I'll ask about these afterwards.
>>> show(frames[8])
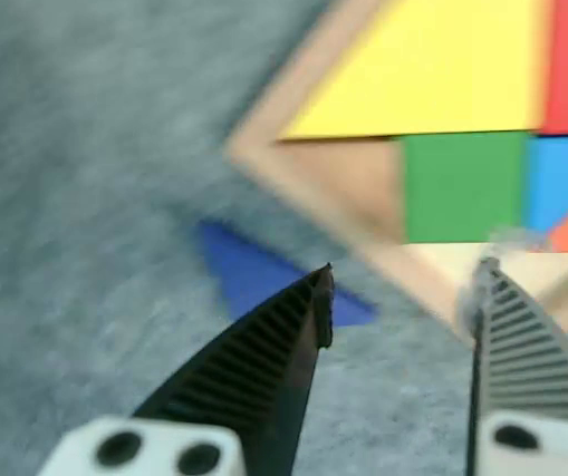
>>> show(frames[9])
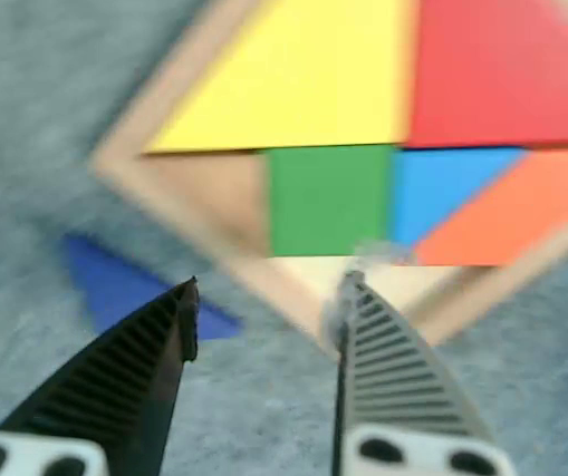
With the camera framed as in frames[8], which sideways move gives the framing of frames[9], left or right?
right
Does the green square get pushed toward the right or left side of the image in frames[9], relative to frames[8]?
left
